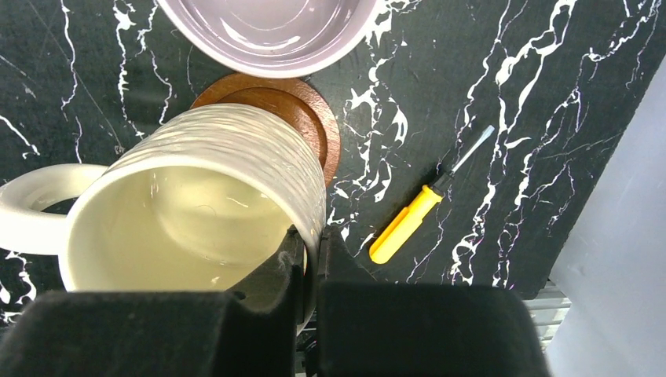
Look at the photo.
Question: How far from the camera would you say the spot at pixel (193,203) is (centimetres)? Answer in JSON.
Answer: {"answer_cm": 17}

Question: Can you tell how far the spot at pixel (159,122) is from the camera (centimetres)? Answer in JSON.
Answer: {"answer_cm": 23}

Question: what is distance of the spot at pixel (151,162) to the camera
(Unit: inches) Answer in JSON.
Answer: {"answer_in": 4}

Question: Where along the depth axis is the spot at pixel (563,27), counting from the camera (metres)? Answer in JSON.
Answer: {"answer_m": 0.25}

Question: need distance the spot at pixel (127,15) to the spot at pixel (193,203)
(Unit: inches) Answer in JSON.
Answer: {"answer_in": 5}

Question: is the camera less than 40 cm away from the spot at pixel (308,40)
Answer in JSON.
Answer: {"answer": true}

